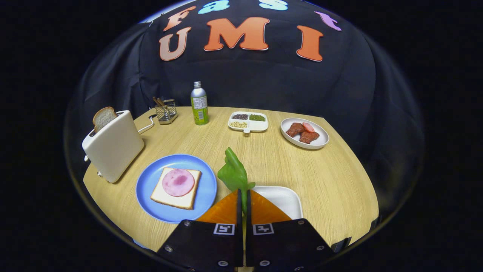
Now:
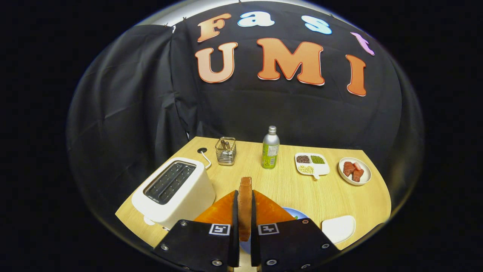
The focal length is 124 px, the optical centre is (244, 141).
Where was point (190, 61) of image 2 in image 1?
[156, 46]
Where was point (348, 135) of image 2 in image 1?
[303, 99]
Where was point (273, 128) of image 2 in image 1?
[197, 82]
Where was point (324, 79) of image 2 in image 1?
[268, 44]
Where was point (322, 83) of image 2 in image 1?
[265, 48]
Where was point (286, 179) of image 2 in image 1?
[214, 133]
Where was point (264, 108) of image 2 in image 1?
[210, 76]
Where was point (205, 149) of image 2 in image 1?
[155, 115]
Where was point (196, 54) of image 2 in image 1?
[159, 40]
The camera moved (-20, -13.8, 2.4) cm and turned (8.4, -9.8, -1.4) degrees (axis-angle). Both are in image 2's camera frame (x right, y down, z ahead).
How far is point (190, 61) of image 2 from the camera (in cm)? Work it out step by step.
In image 1: (156, 46)
Lens distortion: too large to triangulate
Estimated depth ≈ 67.5 cm
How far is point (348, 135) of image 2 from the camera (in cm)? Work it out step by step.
In image 1: (303, 99)
Lens distortion: too large to triangulate
Estimated depth ≈ 57.7 cm
